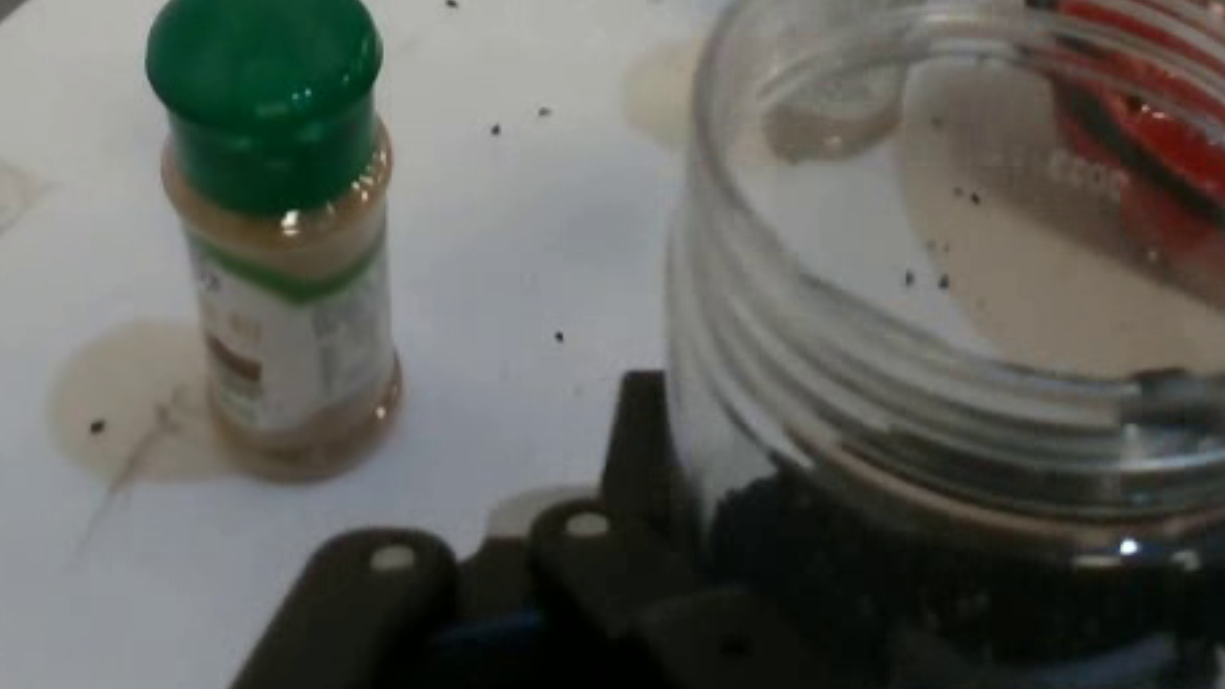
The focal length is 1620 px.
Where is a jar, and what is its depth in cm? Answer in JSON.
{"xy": [264, 52], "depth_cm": 25.7}
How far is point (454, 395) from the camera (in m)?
0.341
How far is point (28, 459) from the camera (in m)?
0.325
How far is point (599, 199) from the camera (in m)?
0.381
